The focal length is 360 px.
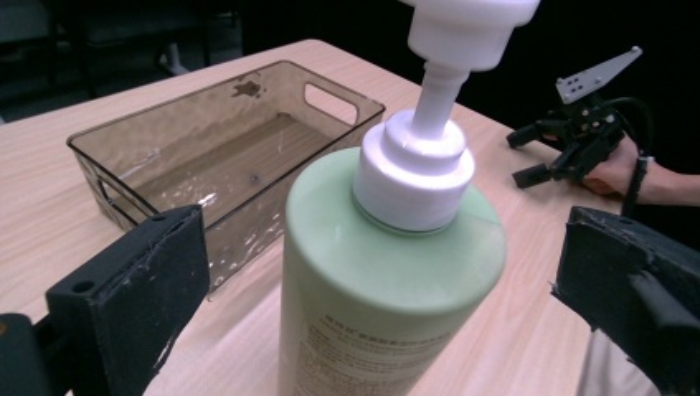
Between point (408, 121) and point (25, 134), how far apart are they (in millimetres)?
473

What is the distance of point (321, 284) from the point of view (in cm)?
10.7

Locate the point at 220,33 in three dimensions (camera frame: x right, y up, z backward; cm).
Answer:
(-76.6, 97.4, -210.8)

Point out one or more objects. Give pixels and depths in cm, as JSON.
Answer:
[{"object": "bottle", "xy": [388, 273], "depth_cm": 10.5}]

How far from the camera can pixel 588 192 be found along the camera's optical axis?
1.565 feet

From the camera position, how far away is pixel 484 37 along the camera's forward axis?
75mm

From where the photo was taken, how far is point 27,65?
1.572m

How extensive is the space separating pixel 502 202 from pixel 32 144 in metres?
0.533

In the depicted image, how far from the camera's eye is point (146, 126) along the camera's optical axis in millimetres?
332

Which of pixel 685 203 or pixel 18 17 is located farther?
pixel 18 17

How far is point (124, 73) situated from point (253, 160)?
1.572 m

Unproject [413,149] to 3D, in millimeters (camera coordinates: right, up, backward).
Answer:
(17, 13, -97)

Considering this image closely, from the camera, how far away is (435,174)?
99 mm

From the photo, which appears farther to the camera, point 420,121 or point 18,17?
point 18,17

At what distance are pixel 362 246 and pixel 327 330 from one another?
3.3 cm

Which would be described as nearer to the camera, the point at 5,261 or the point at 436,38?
the point at 436,38

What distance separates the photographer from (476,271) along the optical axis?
0.365 ft

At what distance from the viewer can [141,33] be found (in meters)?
1.118
